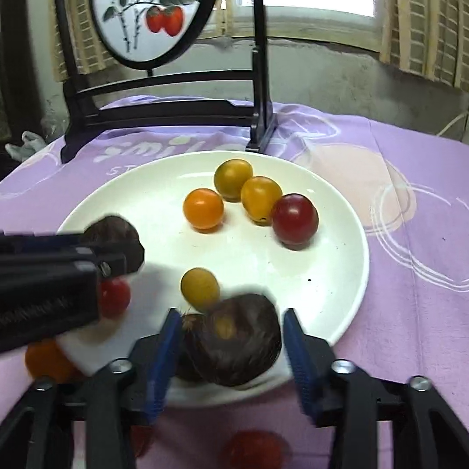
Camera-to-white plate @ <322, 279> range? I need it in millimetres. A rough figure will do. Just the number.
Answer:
190
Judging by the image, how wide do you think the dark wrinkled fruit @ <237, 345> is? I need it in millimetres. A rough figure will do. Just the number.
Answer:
38
